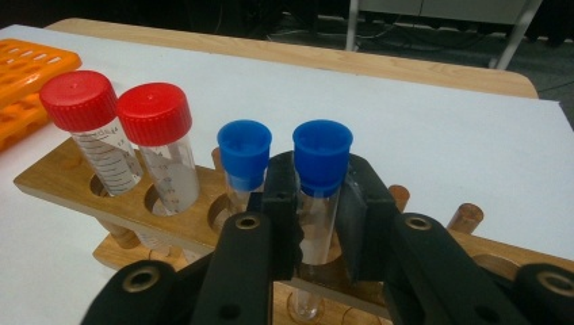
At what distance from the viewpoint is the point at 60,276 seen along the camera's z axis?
0.187 m

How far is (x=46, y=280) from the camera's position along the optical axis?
18.6cm

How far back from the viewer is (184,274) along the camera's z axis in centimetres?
6.4

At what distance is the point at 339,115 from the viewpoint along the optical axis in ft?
0.952

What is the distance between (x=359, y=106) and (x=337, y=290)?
0.805 ft

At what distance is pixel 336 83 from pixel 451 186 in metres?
0.169

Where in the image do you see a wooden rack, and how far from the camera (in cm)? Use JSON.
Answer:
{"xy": [64, 178], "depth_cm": 13.0}

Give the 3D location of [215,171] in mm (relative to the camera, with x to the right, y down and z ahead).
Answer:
(-29, 3, 123)

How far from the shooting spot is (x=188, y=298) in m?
0.063

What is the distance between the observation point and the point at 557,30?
1573 millimetres

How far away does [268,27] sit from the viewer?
1.895 m

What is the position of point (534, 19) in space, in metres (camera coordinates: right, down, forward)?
(1.337, -0.772, 1.574)

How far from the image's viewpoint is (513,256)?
8.0 centimetres

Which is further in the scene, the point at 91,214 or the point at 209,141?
the point at 209,141

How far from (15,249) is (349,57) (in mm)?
407

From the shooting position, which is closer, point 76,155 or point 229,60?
point 76,155

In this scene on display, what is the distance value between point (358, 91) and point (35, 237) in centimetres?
31.0

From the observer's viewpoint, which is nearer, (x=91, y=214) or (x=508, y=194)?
(x=91, y=214)
